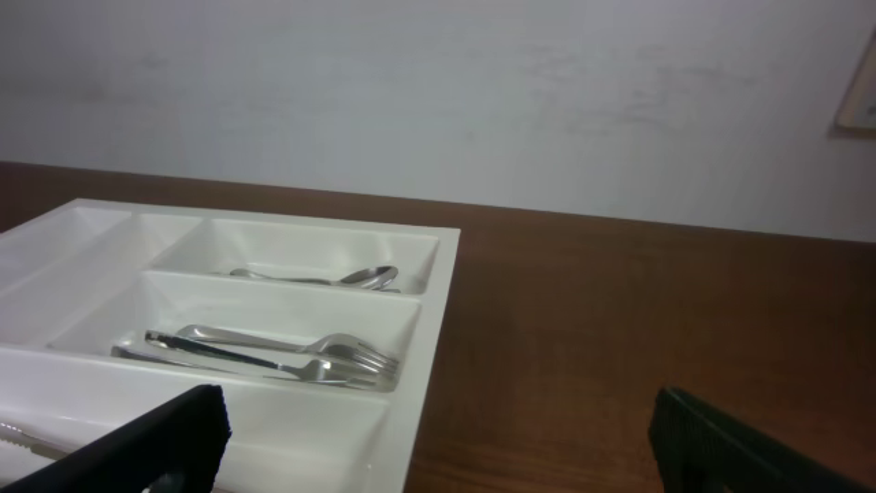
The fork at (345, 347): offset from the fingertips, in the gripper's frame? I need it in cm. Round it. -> left 7 cm / down 15 cm / forward 21 cm
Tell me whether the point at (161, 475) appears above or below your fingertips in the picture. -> below
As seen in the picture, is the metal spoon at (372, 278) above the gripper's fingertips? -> yes
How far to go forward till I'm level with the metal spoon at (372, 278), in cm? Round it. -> approx. 30 cm
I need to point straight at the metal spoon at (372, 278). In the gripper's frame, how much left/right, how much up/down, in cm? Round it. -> left 6 cm / down 13 cm
